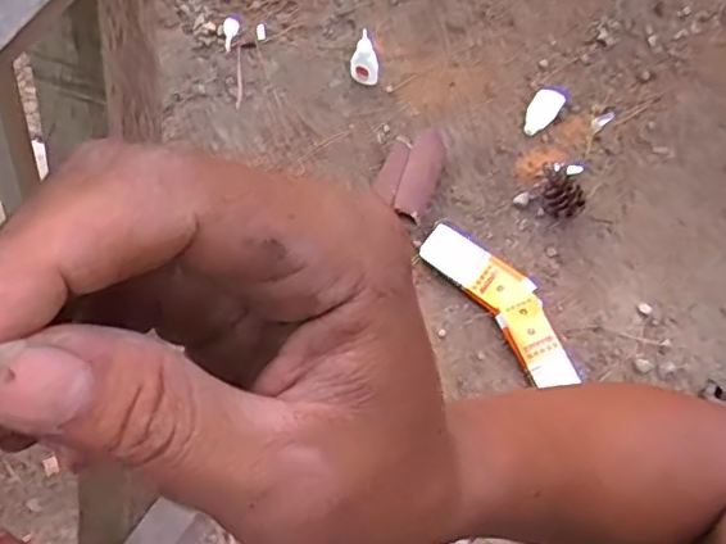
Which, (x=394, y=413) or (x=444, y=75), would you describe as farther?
(x=444, y=75)

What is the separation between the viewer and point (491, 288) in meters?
0.758

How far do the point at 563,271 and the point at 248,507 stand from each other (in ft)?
2.278

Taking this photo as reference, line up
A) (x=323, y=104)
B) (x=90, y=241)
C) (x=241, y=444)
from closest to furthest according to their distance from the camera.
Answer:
(x=90, y=241) < (x=241, y=444) < (x=323, y=104)

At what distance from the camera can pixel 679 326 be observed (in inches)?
30.42

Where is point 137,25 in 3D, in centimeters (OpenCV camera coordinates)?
(-8.0, -8.8, 26.2)

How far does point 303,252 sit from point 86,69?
155 millimetres

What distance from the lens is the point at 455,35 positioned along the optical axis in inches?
34.96

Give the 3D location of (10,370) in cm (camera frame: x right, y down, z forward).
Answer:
(-5.5, 1.5, 11.5)

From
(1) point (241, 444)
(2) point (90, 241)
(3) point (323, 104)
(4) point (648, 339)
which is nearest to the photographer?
(2) point (90, 241)

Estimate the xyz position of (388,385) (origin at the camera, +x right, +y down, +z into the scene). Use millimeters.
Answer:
(5, 24, 155)

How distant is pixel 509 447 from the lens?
22.9cm

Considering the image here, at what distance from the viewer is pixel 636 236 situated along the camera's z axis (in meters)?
0.801

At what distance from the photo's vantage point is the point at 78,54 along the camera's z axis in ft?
0.815

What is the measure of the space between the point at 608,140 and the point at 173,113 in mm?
506

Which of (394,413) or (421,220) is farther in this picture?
(421,220)

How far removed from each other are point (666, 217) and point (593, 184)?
87 mm

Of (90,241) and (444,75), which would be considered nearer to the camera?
(90,241)

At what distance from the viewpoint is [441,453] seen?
0.183 m

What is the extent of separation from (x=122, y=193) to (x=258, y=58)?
0.798 metres

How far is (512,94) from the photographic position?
86.1 cm

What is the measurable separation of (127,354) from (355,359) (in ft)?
0.151

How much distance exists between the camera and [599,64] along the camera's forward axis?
0.885 m
